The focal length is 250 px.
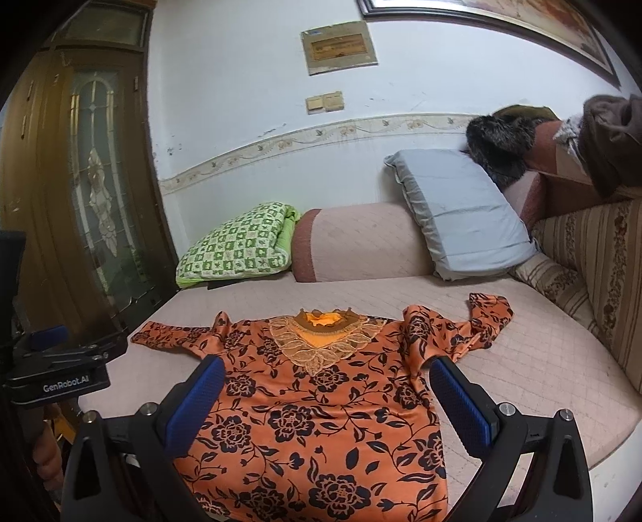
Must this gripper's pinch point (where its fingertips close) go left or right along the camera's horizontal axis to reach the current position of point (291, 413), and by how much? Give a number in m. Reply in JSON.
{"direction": "left", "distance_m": 0.053}

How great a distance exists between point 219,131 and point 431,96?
1.05 m

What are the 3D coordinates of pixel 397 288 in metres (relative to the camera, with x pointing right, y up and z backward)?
(0.220, -0.015, -0.723)

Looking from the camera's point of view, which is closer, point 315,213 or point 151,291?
point 315,213

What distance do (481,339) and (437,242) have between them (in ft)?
1.09

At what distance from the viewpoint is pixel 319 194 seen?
107.6 centimetres

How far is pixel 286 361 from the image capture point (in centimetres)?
48.8

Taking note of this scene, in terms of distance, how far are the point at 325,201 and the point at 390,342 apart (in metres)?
0.79

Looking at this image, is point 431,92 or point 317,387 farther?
point 431,92

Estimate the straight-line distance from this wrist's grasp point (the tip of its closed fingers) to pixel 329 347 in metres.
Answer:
0.39

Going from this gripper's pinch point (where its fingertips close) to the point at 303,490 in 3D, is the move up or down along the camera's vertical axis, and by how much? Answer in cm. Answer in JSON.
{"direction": "down", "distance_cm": 23.6}

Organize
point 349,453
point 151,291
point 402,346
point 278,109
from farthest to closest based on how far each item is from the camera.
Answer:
1. point 151,291
2. point 278,109
3. point 402,346
4. point 349,453

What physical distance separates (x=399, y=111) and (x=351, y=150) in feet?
0.94

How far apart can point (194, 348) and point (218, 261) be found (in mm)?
464

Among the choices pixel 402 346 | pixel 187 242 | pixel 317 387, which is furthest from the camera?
pixel 187 242

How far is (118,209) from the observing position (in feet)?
2.89

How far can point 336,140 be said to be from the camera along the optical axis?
95.6 cm

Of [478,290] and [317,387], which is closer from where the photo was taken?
[317,387]

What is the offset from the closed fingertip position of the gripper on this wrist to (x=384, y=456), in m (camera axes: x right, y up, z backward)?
(0.079, -0.195, -0.133)

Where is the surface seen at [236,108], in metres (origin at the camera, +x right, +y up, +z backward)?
(-0.444, 0.881, -0.955)

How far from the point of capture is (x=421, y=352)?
0.37 metres

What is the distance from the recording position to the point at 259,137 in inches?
39.67

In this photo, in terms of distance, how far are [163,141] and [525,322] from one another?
6.029 ft

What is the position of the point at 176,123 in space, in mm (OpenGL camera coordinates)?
(-864, 931, -1020)

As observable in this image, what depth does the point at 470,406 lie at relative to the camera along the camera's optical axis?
0.07 meters

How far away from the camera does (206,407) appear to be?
0.09m

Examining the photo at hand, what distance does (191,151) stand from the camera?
1090mm
